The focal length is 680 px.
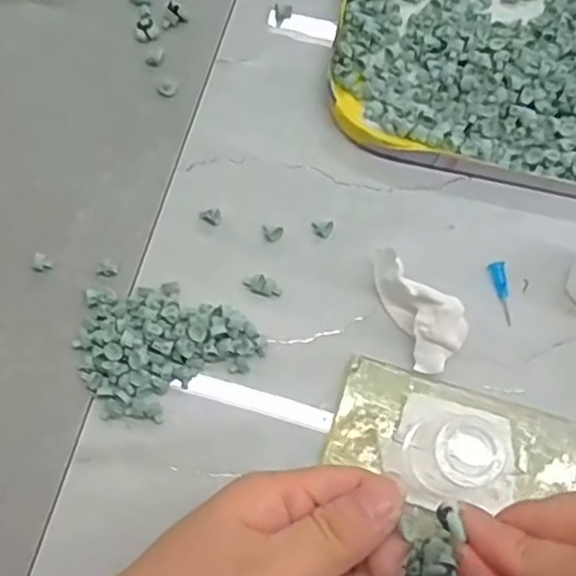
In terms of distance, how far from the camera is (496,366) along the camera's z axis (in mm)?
317

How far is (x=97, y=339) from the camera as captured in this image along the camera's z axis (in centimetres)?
30.8

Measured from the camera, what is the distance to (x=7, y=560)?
0.280 m

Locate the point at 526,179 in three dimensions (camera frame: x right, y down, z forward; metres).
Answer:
(0.115, -0.052, 0.338)

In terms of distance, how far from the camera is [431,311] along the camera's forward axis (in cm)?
30.5

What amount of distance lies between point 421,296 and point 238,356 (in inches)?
3.40

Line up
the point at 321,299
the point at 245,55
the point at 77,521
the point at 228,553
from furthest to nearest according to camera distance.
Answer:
the point at 245,55 > the point at 321,299 > the point at 77,521 > the point at 228,553

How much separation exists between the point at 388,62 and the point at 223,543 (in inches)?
10.06

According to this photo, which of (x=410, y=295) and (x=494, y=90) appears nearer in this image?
(x=410, y=295)

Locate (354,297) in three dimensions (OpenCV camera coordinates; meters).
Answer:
(0.031, 0.005, 0.325)

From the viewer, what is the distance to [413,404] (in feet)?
0.993

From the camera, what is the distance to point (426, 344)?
1.011 ft

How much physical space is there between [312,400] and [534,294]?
0.118 m

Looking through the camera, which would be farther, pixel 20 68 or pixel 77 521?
pixel 20 68

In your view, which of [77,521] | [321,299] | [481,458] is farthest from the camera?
[321,299]

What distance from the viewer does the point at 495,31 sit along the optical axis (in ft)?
1.181

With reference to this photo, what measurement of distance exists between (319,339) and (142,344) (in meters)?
0.082

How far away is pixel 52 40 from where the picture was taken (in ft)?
1.186

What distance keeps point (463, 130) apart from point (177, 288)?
6.33 inches

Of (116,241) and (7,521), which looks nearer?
(7,521)

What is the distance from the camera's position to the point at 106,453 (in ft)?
0.986

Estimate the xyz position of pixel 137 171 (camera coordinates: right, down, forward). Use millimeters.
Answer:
(-76, -58, 340)

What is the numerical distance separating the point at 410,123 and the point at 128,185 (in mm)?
143
